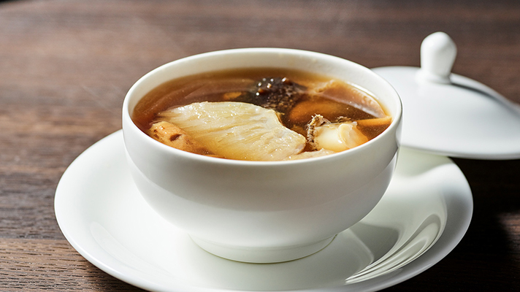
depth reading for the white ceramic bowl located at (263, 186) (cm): 26.6
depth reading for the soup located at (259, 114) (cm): 31.4
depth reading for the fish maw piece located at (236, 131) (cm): 30.2
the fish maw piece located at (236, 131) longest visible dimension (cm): 5.8
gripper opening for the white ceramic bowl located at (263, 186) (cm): 9.3
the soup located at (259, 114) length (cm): 10.6
